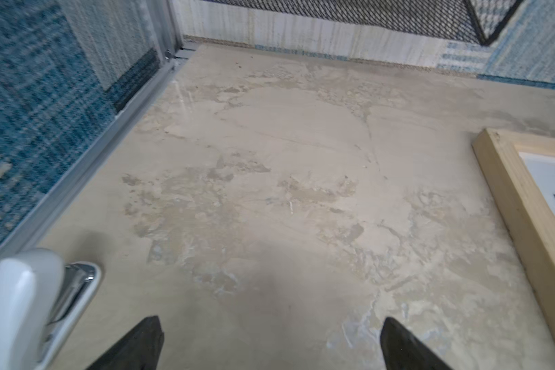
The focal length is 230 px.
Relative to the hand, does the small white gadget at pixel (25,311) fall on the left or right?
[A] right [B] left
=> B
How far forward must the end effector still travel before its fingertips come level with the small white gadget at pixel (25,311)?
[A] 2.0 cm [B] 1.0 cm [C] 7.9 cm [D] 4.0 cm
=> A
